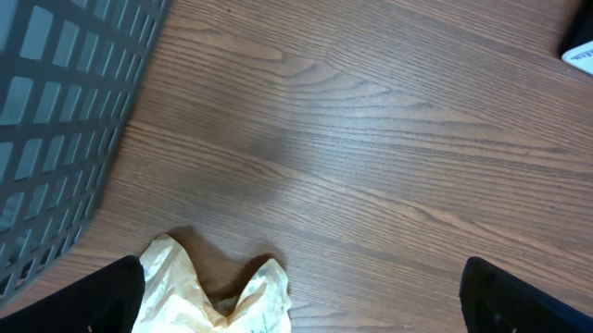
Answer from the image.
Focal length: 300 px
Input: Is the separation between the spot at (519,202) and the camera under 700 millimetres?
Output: yep
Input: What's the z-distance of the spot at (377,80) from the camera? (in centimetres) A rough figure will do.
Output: Close to 35 centimetres.
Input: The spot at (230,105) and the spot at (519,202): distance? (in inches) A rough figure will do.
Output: About 15 inches apart.
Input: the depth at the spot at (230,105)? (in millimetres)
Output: Somewhere near 344 millimetres.
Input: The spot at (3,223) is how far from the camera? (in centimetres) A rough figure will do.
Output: Estimated at 18 centimetres.
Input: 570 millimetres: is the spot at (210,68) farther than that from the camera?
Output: nope
